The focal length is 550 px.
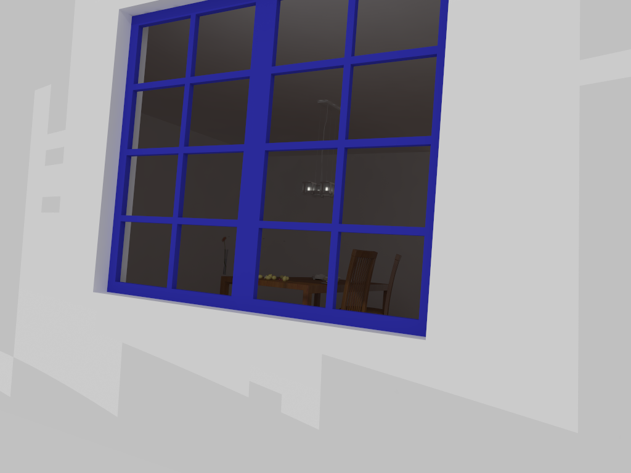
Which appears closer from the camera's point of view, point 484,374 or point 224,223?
point 484,374

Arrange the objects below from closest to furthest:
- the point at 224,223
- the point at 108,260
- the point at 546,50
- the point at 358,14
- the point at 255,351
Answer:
the point at 546,50, the point at 255,351, the point at 224,223, the point at 108,260, the point at 358,14

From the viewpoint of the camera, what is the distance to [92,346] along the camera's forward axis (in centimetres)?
268

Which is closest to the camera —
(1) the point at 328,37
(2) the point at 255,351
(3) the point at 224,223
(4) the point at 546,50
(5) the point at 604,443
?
(5) the point at 604,443

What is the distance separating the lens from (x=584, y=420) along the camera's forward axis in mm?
1622

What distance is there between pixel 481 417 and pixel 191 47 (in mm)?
2052

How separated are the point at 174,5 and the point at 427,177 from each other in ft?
16.9

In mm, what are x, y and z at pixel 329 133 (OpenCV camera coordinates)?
(170, -1264, 6692)

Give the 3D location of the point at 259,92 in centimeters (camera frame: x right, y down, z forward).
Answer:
(-24, -63, 240)

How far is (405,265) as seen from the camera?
24.2ft

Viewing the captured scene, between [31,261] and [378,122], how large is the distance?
4.00 metres

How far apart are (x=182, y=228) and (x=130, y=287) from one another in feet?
14.6

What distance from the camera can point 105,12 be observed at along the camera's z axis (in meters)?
2.81

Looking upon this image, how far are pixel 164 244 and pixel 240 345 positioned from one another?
483 centimetres

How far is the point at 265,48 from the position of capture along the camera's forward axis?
240 centimetres

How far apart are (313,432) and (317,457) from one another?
9 cm

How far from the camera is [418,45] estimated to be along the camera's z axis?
3.81 metres

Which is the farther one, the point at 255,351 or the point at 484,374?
the point at 255,351

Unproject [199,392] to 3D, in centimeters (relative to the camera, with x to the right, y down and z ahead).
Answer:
(-49, 67, 233)

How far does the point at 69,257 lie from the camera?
9.22 feet

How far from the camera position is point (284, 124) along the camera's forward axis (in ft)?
21.0

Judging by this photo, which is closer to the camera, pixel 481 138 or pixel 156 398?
pixel 481 138

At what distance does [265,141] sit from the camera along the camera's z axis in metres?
2.36
